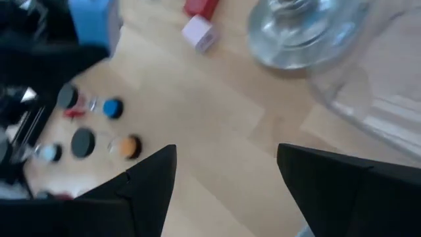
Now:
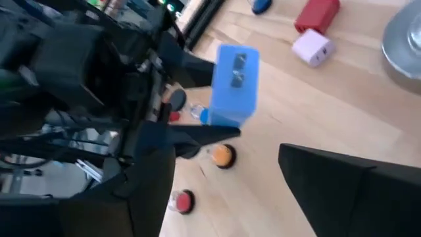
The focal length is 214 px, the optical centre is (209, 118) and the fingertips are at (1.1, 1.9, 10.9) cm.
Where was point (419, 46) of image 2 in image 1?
[270, 35]
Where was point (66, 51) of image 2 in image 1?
out of view
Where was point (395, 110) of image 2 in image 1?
[262, 93]
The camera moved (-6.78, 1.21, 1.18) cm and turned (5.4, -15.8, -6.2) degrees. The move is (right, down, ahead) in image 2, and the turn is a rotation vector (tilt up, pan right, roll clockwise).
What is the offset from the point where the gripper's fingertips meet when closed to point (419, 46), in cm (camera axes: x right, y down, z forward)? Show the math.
In image 1: (270, 35)
Lens distortion: small
Without the rotation = (270, 35) rotated by (-5.4, 15.8, 6.2) degrees = (347, 59)
Disparity in x = 347 - 419 = -72 px
Pixels from centre = 347 - 209 = 138 px
Depth = (focal length * move right - pixels from centre * move ahead) / disparity = (214 * (-6.78) - 138 * 1.18) / (-72) = (-1450.92 - 162.84) / (-72) = -1613.76 / (-72) = 22.4 cm
Right of the camera: about 22.2 cm
Down from the camera: about -7.6 cm
Offset = (right, down, depth) - fingertips = (22.2, -7.6, 22.4) - (1.1, 1.9, 10.9) = (21.1, -9.5, 11.5) cm
Between the fingers? no
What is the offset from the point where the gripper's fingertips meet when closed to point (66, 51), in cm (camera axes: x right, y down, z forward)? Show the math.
In image 1: out of view, so can't triangulate
Depth: about 13.6 cm
Right of the camera = (x - centre x) * depth / focal length = (66 - 209) * 13.6 / 214 = -9.1 cm
Down from the camera = (y - centre y) * depth / focal length = (51 - 118) * 13.6 / 214 = -4.3 cm
Offset = (right, down, depth) - fingertips = (-9.1, -4.3, 13.6) - (1.1, 1.9, 10.9) = (-10.2, -6.2, 2.7) cm
Between the fingers? no
